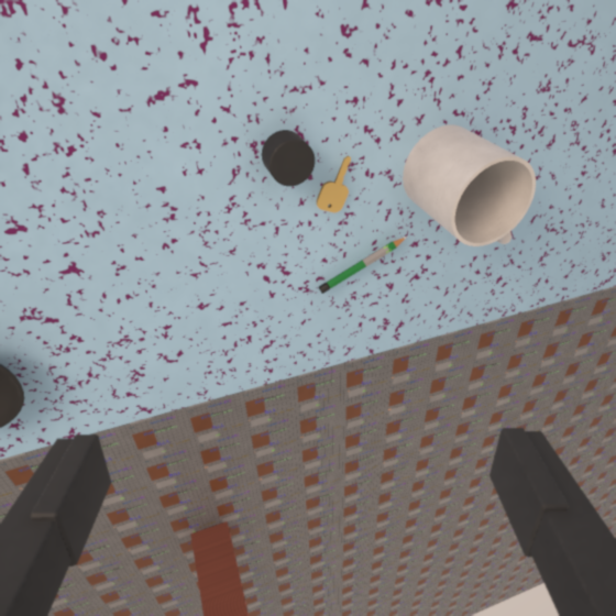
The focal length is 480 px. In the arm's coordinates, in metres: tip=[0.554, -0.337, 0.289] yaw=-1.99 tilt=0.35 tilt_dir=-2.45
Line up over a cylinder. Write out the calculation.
Cylinder: pixel (288, 157)
Spot straight below the gripper: (162, 105)
Error right in the image ≈ 0.083 m
Error up in the image ≈ -0.039 m
Image right, in the arm's axes = (cos(yaw), sin(yaw)) = (cos(-1.99), sin(-1.99)) = (-0.407, -0.913)
Image up, in the arm's axes = (-sin(yaw), cos(yaw)) = (0.913, -0.407)
Move = error right * image right + error up * image up = 0.083 * (-0.407, -0.913) + (-0.039) * (0.913, -0.407) = (-0.069, -0.060) m
Target = tip + move = (0.554, -0.337) + (-0.069, -0.060) = (0.485, -0.397) m
Length of the move = sqrt((-0.069)^2 + (-0.060)^2) = 0.091 m
Lined up to begin with (within 0.02 m)? 0.091 >= 0.02, so no
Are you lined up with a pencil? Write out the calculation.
Pencil: pixel (360, 265)
Spot straight below the gripper: (162, 105)
Error right in the image ≈ 0.160 m
Error up in the image ≈ -0.162 m
Image right, in the arm's axes = (cos(yaw), sin(yaw)) = (cos(-1.99), sin(-1.99)) = (-0.407, -0.913)
Image up, in the arm's axes = (-sin(yaw), cos(yaw)) = (0.913, -0.407)
Move = error right * image right + error up * image up = 0.160 * (-0.407, -0.913) + (-0.162) * (0.913, -0.407) = (-0.213, -0.080) m
Target = tip + move = (0.554, -0.337) + (-0.213, -0.080) = (0.341, -0.417) m
Length of the move = sqrt((-0.213)^2 + (-0.080)^2) = 0.228 m
Lined up (within 0.02 m)? 0.228 >= 0.02, so no
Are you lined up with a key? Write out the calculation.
Key: pixel (334, 190)
Spot straight below the gripper: (162, 105)
Error right in the image ≈ 0.131 m
Error up in the image ≈ -0.081 m
Image right, in the arm's axes = (cos(yaw), sin(yaw)) = (cos(-1.99), sin(-1.99)) = (-0.407, -0.913)
Image up, in the arm's axes = (-sin(yaw), cos(yaw)) = (0.913, -0.407)
Move = error right * image right + error up * image up = 0.131 * (-0.407, -0.913) + (-0.081) * (0.913, -0.407) = (-0.127, -0.087) m
Target = tip + move = (0.554, -0.337) + (-0.127, -0.087) = (0.427, -0.424) m
Length of the move = sqrt((-0.127)^2 + (-0.087)^2) = 0.154 m
Lined up (within 0.02 m)? 0.154 >= 0.02, so no
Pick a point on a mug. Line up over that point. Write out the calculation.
Mug: pixel (483, 199)
Spot straight below the gripper: (162, 105)
Error right in the image ≈ 0.266 m
Error up in the image ≈ -0.095 m
Image right, in the arm's axes = (cos(yaw), sin(yaw)) = (cos(-1.99), sin(-1.99)) = (-0.407, -0.913)
Image up, in the arm's axes = (-sin(yaw), cos(yaw)) = (0.913, -0.407)
Move = error right * image right + error up * image up = 0.266 * (-0.407, -0.913) + (-0.095) * (0.913, -0.407) = (-0.195, -0.204) m
Target = tip + move = (0.554, -0.337) + (-0.195, -0.204) = (0.359, -0.541) m
Length of the move = sqrt((-0.195)^2 + (-0.204)^2) = 0.282 m
Lined up to begin with (within 0.02 m)? 0.282 >= 0.02, so no
